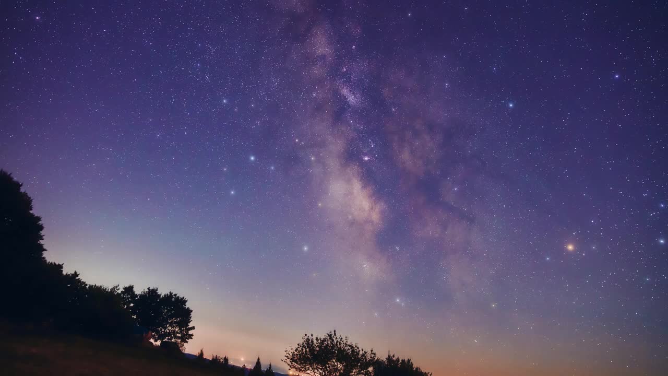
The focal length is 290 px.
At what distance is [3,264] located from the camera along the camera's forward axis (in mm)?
24219

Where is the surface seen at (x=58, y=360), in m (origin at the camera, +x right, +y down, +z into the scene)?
(-15.50, 9.68, 16.59)

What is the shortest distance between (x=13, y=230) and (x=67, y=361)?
22.5 meters

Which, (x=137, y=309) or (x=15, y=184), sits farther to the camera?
(x=137, y=309)

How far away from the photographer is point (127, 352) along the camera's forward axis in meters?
23.3

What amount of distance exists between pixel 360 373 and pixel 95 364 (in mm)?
32875

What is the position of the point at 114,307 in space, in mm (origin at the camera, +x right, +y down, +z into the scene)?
(-21363, 11632, 28625)

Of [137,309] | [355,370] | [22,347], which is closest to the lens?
[22,347]

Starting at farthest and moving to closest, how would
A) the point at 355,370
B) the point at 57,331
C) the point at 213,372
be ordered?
the point at 355,370 → the point at 213,372 → the point at 57,331

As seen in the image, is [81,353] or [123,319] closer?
[81,353]

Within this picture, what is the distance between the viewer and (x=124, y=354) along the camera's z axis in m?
22.4

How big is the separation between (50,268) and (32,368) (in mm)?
17495

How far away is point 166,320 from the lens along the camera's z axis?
165ft

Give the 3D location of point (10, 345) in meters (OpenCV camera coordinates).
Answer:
(-18.16, 8.85, 16.53)

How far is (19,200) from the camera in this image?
30.9 meters

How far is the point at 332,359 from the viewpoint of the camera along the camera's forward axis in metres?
41.0

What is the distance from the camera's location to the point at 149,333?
40594mm

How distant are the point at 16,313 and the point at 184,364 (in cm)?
1323

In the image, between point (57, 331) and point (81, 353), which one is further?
point (57, 331)

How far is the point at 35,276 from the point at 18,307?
9.07 feet

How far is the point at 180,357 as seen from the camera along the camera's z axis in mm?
28828

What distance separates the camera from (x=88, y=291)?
93.8 ft

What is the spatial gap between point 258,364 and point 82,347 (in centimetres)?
2098
